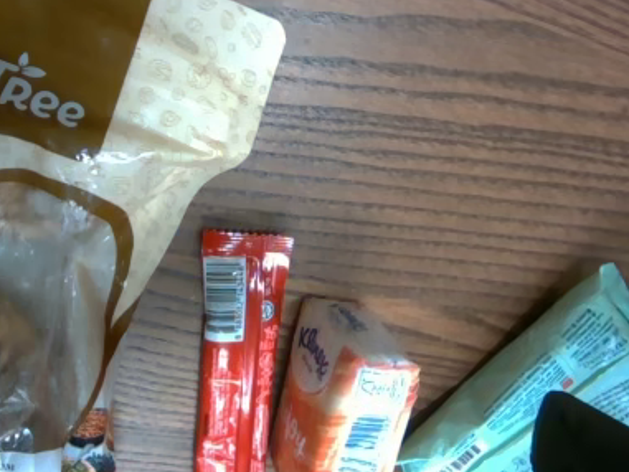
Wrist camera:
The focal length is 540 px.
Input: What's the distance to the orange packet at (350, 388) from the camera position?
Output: approximately 0.170 metres
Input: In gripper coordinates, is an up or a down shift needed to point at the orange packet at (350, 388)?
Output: down
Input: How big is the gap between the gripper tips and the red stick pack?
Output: approximately 0.103 metres
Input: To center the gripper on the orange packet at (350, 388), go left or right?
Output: right
